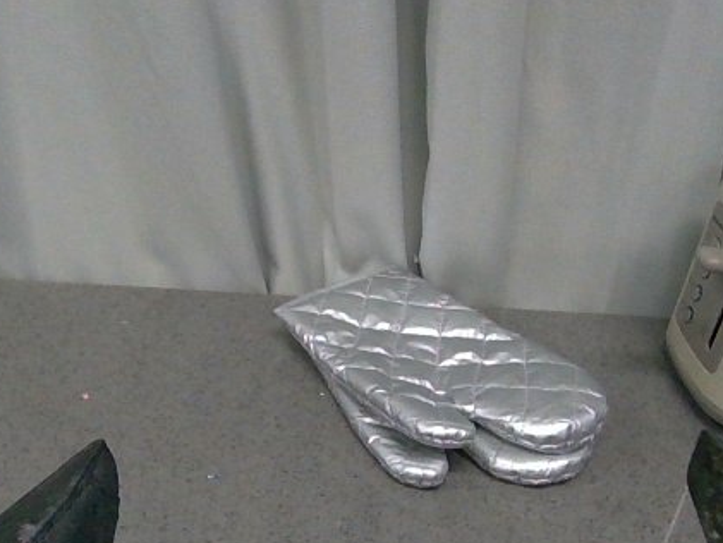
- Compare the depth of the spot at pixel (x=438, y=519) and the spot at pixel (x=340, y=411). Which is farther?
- The spot at pixel (x=340, y=411)
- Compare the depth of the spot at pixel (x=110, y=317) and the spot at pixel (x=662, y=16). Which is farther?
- The spot at pixel (x=110, y=317)
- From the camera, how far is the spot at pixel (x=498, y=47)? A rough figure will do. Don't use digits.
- Five hundred sixty-nine millimetres
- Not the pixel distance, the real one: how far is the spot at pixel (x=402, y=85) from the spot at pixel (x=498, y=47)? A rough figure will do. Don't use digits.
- Eighty-seven millimetres
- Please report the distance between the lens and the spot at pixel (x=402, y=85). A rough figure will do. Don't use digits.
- Six hundred eleven millimetres
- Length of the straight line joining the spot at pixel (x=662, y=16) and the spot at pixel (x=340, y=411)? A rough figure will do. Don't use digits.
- Four hundred four millimetres
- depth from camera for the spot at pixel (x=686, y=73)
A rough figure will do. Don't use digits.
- Five hundred eighty-four millimetres
